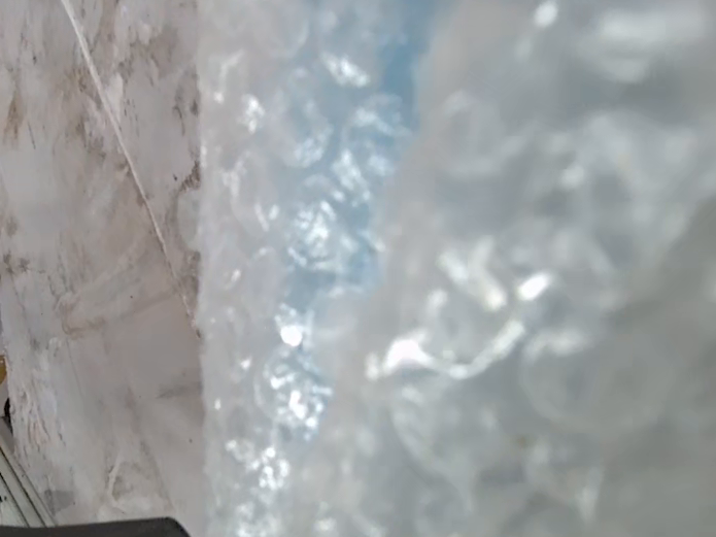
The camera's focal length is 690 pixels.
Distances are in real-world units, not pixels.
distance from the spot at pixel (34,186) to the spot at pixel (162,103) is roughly 18.5 cm
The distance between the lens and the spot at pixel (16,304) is 47.0 cm.
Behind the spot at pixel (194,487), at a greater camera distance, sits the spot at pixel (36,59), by 9.4 cm.
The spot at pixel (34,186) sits 39.8 cm from the camera.
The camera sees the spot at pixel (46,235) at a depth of 39.3 cm.
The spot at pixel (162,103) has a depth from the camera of 25.6 cm.
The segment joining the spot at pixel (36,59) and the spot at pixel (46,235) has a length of 9.0 cm.
